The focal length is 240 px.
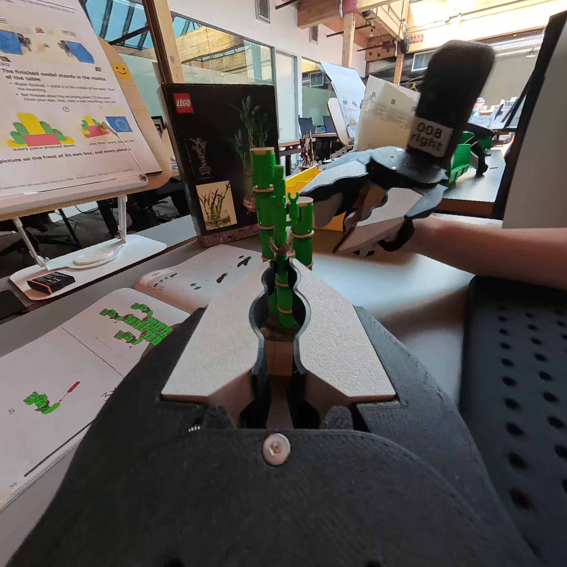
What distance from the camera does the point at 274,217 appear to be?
0.428 feet

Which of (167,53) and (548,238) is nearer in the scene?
(548,238)

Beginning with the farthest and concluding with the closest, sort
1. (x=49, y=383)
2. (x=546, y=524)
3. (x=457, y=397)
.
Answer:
(x=49, y=383)
(x=457, y=397)
(x=546, y=524)

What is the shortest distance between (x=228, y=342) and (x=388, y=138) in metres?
0.820

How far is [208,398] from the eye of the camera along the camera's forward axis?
0.064 meters

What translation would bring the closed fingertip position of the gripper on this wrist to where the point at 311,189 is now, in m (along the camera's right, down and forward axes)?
(0.025, -0.067, 0.052)

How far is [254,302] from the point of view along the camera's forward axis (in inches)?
3.87

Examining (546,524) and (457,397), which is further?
(457,397)

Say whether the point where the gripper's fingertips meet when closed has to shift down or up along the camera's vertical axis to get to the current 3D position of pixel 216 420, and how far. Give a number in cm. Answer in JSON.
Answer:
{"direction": "down", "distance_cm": 4.8}

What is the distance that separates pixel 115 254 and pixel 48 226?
2.895m

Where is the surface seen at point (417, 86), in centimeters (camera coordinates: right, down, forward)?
(260.6, -382.7, 461.8)

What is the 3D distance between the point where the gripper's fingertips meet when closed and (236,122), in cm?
38.8

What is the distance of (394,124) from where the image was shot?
25.99 inches

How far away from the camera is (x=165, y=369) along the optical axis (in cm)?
7.1

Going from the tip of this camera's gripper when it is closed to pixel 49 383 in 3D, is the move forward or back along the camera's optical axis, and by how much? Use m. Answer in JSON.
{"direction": "forward", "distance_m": 0.080}

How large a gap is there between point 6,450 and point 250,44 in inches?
265.25

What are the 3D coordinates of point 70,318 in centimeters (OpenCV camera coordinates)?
(-28.4, 4.7, 31.7)

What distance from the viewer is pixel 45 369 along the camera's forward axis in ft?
0.807

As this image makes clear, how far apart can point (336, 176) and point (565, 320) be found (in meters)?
0.272

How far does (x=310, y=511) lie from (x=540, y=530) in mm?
169

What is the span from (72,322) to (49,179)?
20.0 cm

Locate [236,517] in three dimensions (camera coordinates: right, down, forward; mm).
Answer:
(-8, 41, 41)

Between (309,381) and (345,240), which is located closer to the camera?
(309,381)

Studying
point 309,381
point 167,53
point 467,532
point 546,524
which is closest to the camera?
point 467,532

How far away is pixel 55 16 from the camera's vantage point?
1.098 feet

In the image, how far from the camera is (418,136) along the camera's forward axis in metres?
0.233

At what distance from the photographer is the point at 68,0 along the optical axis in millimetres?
346
